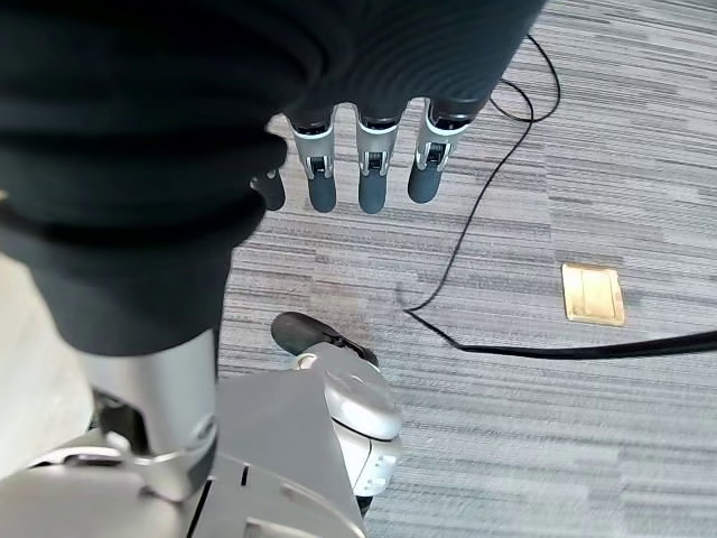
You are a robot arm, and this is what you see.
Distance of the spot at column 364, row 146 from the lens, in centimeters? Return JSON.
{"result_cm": 15.3}

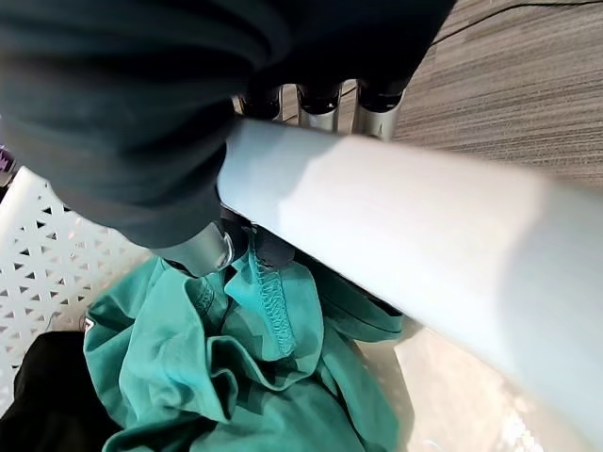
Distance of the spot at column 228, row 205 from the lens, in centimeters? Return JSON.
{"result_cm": 8.3}

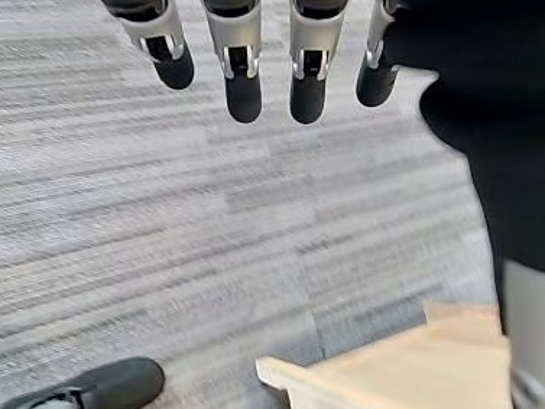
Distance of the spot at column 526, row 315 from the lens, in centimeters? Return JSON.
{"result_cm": 6.7}

